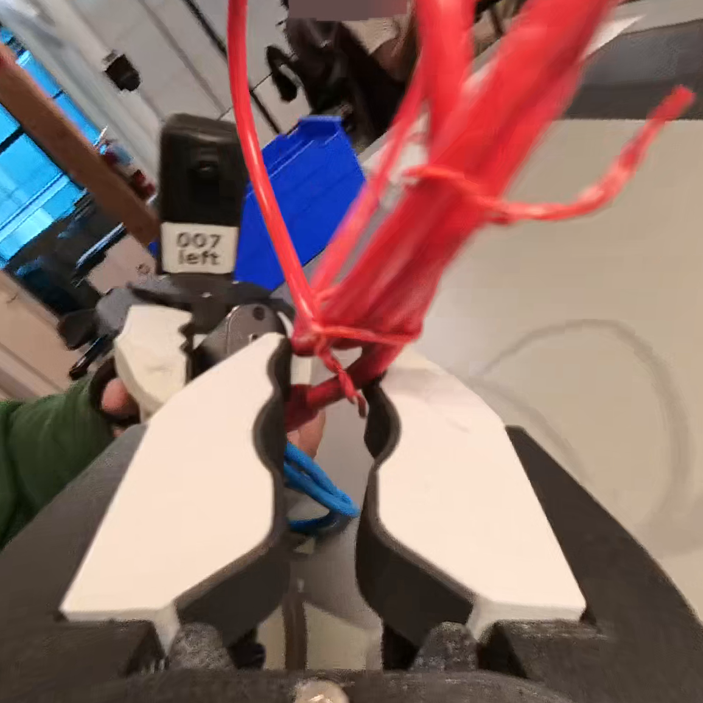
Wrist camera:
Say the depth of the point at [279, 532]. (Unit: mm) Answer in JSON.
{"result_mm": 72}
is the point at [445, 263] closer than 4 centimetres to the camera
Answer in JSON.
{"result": false}
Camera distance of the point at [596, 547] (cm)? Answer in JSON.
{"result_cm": 7}
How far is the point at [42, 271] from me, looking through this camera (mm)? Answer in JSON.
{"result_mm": 4108}
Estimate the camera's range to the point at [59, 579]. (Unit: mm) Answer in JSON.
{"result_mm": 64}
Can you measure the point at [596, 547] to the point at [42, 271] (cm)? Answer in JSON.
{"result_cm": 490}
